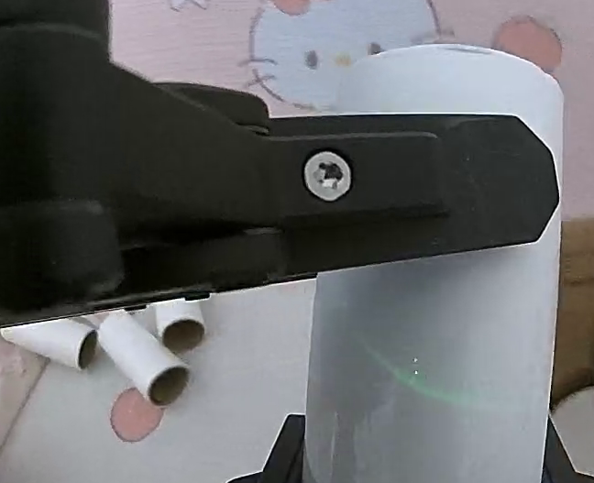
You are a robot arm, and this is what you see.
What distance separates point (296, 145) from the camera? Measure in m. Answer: The camera is 0.064 m from point (296, 145).
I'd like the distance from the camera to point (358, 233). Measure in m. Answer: 0.070 m, roughly.
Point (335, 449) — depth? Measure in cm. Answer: Point (335, 449) sits about 9.1 cm away.
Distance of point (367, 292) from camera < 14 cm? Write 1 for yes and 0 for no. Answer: 1
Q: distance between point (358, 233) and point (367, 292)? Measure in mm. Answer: 23 mm or so.
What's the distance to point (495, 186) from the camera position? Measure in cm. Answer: The depth is 7.9 cm.
